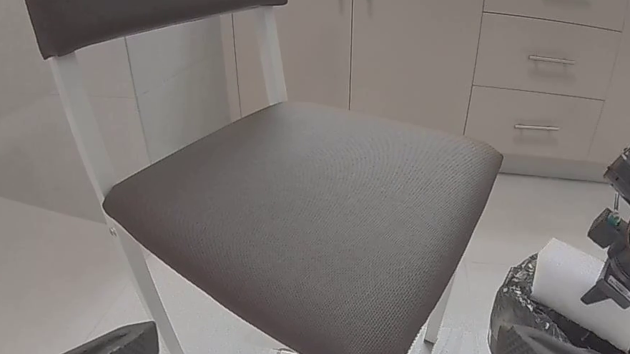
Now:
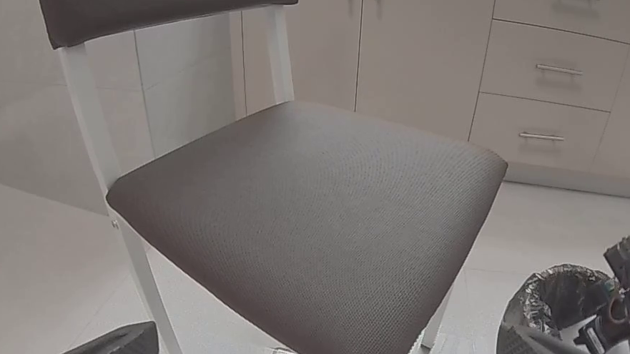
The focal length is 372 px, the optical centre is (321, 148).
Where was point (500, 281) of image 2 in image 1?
[498, 273]
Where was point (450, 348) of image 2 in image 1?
[453, 342]
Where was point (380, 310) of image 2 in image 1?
[379, 307]
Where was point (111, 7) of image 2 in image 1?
[100, 15]
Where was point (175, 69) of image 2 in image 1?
[168, 74]
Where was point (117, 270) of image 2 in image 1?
[118, 278]
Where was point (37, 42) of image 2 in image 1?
[28, 53]
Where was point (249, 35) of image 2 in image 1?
[240, 37]
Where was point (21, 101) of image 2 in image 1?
[15, 112]
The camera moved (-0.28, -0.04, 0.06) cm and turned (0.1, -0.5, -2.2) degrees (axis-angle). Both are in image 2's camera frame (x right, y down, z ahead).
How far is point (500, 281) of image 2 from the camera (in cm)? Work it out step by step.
Same point in image 1: (498, 273)
Lens distortion: too large to triangulate
Estimated depth ≈ 83.8 cm
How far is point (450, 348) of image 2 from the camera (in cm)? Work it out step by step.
Same point in image 1: (453, 342)
Lens distortion: too large to triangulate
Estimated depth ≈ 68.0 cm
